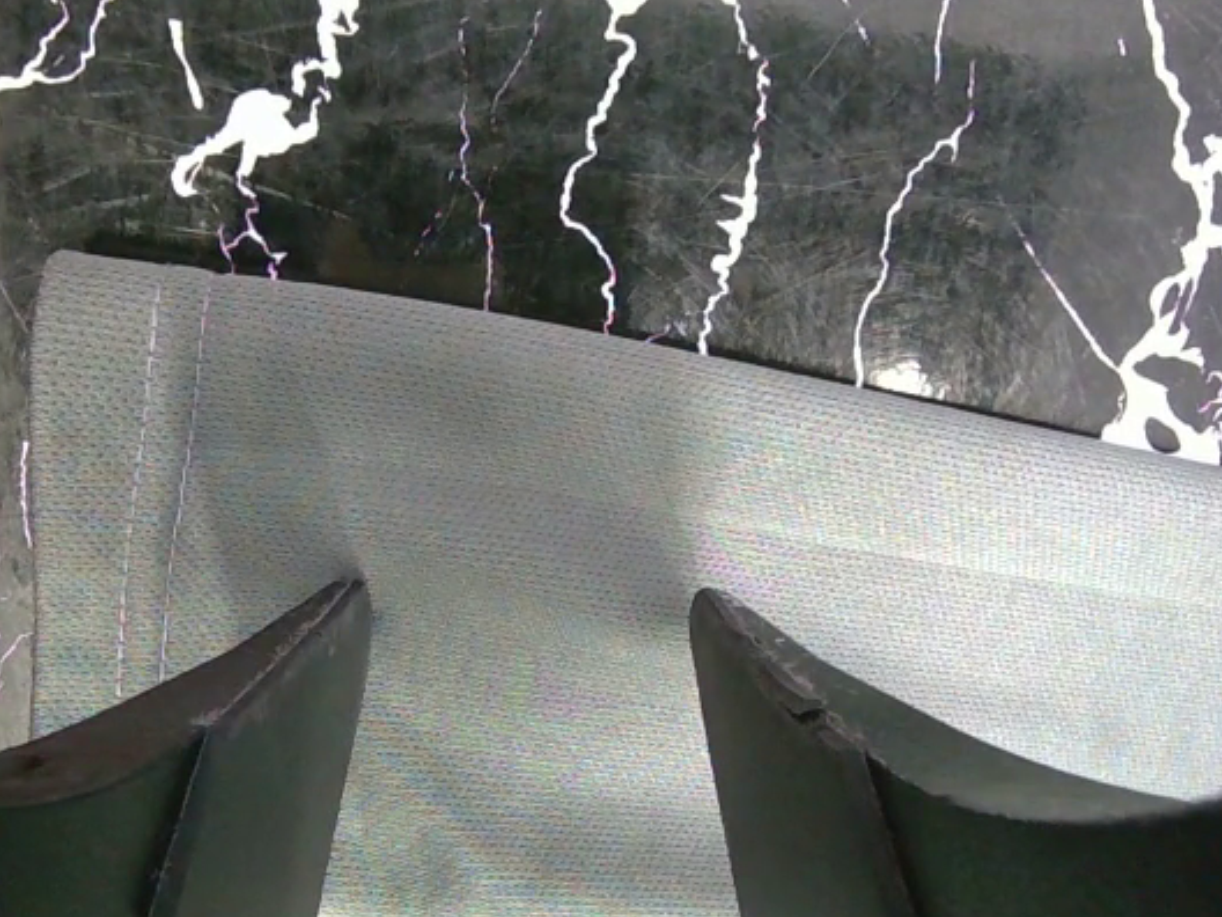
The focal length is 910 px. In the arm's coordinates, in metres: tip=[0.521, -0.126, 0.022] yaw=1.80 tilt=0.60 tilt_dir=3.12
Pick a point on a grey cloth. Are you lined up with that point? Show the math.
Grey cloth: at (531, 487)
Going straight down, the gripper lands at: (522, 602)
Offset right in the picture ≈ 0.001 m
Offset up in the picture ≈ 0.019 m
Picture right, in the arm's axes = (cos(yaw), sin(yaw)) = (cos(1.80), sin(1.80)) = (-0.227, 0.974)
Picture up, in the arm's axes = (-sin(yaw), cos(yaw)) = (-0.974, -0.227)
Move = offset right × picture right + offset up × picture up = 0.001 × (-0.227, 0.974) + 0.019 × (-0.974, -0.227) = (-0.019, -0.003) m
Goal = tip + move = (0.521, -0.126) + (-0.019, -0.003) = (0.502, -0.129) m
Length of the move = √((-0.019)² + (-0.003)²) = 0.019 m
Lined up (within 0.02 m)? 0.019 < 0.02, so yes
